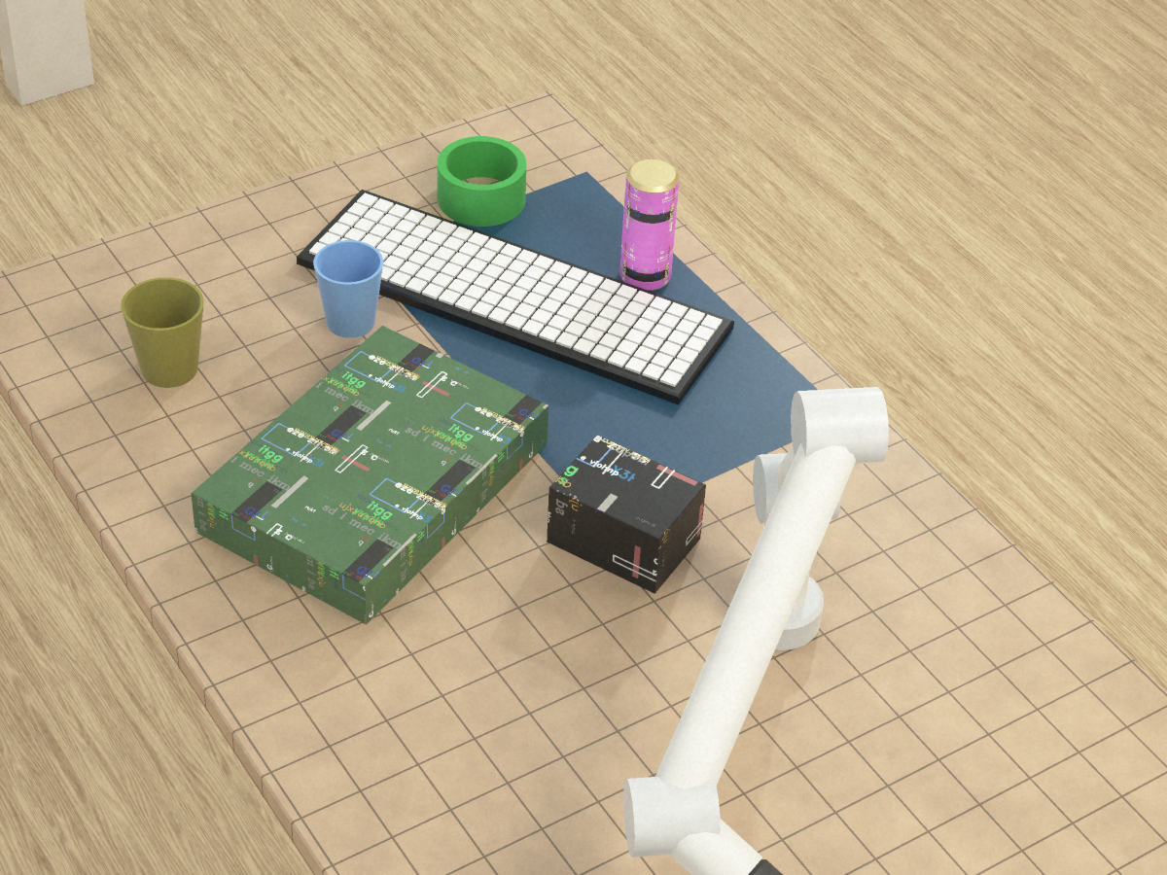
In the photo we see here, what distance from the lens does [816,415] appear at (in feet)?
5.725

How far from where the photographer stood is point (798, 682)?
200.8 cm

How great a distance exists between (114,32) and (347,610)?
2.415 metres

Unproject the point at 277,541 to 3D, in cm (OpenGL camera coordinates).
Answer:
(-26.8, -9.1, -203.7)

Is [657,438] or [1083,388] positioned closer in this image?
[657,438]

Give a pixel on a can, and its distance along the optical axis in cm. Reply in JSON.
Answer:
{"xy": [649, 224], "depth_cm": 231.5}

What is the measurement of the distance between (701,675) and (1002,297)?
214.8 centimetres

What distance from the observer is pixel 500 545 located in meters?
2.112

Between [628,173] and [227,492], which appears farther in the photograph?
[628,173]

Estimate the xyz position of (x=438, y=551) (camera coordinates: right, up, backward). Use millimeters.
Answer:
(-131, -103, -2099)

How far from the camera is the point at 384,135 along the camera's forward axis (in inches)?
157.48

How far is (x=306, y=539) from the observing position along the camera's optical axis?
80.19 inches

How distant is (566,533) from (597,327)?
0.295m

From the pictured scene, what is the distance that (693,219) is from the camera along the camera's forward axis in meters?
3.866

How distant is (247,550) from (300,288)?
0.383 metres

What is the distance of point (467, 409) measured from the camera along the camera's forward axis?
2165 millimetres

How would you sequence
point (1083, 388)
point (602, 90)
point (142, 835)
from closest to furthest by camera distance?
point (142, 835) → point (1083, 388) → point (602, 90)

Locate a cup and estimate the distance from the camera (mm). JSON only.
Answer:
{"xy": [164, 329], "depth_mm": 2182}

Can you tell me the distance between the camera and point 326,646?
201.6 centimetres
